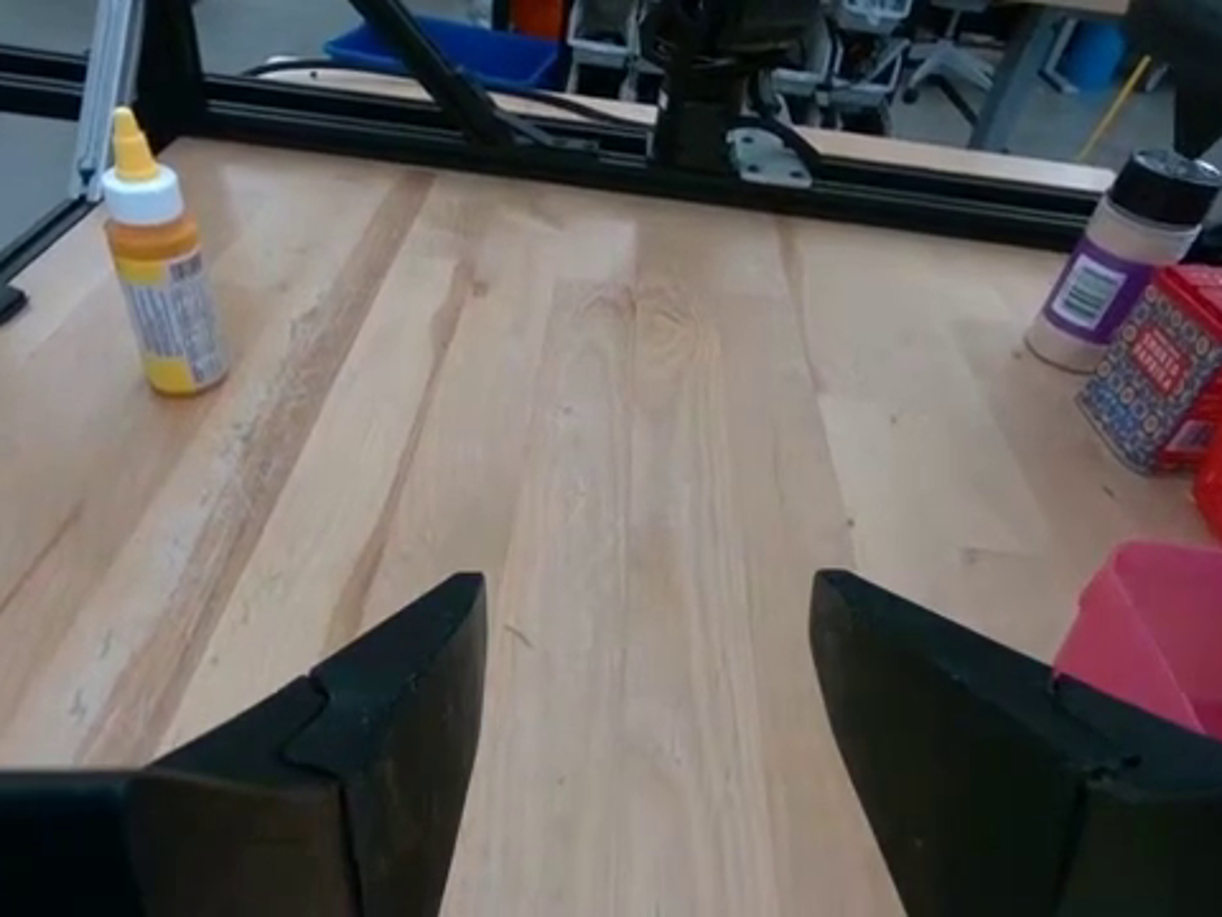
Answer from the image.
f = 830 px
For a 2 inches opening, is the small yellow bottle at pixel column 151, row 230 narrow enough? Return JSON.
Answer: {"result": true}
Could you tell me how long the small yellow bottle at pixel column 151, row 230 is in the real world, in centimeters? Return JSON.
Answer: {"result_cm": 11.6}
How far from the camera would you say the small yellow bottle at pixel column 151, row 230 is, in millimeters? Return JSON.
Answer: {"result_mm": 318}
